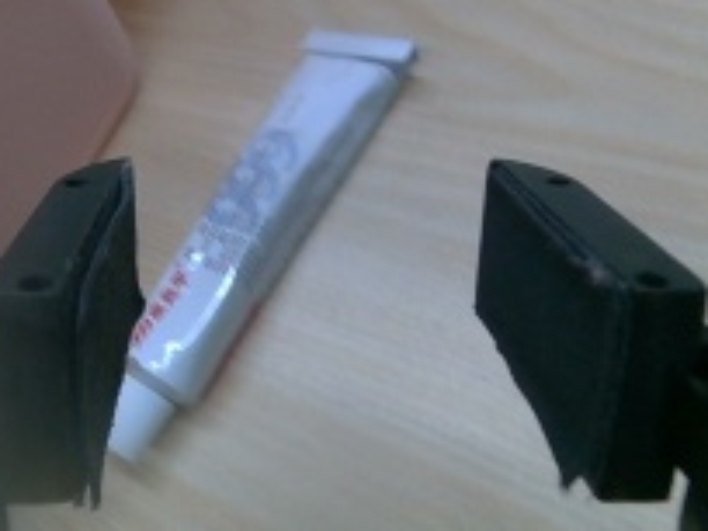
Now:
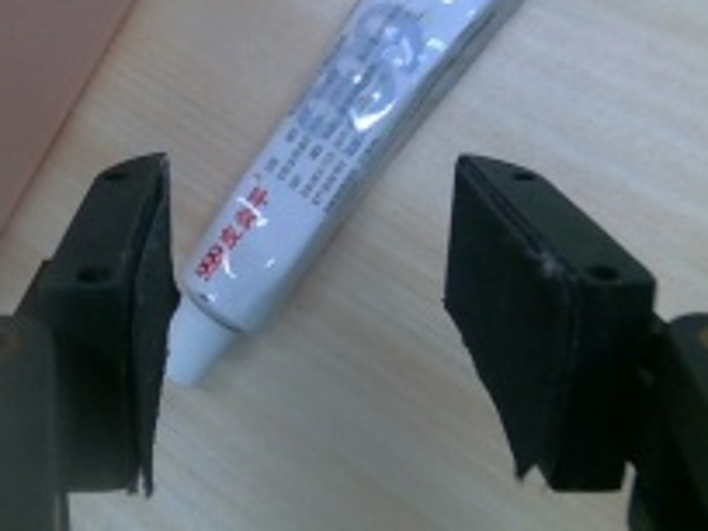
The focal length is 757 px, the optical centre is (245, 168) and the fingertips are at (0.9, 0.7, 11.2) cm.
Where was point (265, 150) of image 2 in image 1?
[183, 244]
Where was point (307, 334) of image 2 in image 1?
[232, 413]
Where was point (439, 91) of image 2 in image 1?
[322, 192]
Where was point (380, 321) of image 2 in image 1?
[304, 394]
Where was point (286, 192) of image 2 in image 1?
[202, 271]
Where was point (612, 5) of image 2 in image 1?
[444, 120]
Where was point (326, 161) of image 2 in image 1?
[232, 242]
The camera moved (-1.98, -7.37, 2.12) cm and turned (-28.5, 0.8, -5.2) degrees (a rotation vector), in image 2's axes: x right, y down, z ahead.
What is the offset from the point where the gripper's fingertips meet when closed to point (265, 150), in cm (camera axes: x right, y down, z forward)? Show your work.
Match in image 1: (183, 244)
Lens distortion: small
Corrected for the turn = (183, 244) rotated by (28.5, -0.8, 5.2) degrees = (178, -157)
Parallax in y = -157 - 150 = -307 px
Pixels from centre = -157 - 168 = -325 px
Depth = (focal length * move down - pixels from centre * move ahead) / parallax = (757 * (-7.37) - (-325) * 2.12) / (-307) = (-5579.09 - (-689)) / (-307) = -4890.09 / (-307) = 15.9 cm
Right of the camera = (x - centre x) * depth / focal length = (265 - 245) * 15.9 / 757 = 0.4 cm
Down from the camera = (y - centre y) * depth / focal length = (150 - 168) * 15.9 / 757 = -0.4 cm
From the fingertips = (right, down, depth) - fingertips = (0.4, -0.4, 15.9) - (0.9, 0.7, 11.2) = (-0.5, -1.1, 4.7) cm
Between the fingers? no
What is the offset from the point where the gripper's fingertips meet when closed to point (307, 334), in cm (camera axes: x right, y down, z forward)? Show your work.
Match in image 1: (232, 413)
Lens distortion: small
Corrected for the turn = (232, 413) rotated by (28.5, -0.8, 5.2) degrees = (217, 25)
Parallax in y = 25 - 334 = -309 px
Pixels from centre = 25 - 168 = -143 px
Depth = (focal length * move down - pixels from centre * move ahead) / parallax = (757 * (-7.37) - (-143) * 2.12) / (-309) = (-5579.09 - (-303.16)) / (-309) = -5275.93 / (-309) = 17.1 cm
Right of the camera = (x - centre x) * depth / focal length = (307 - 245) * 17.1 / 757 = 1.4 cm
Down from the camera = (y - centre y) * depth / focal length = (334 - 168) * 17.1 / 757 = 3.7 cm
From the fingertips = (right, down, depth) - fingertips = (1.4, 3.7, 17.1) - (0.9, 0.7, 11.2) = (0.5, 3.0, 5.9) cm
Between the fingers? no
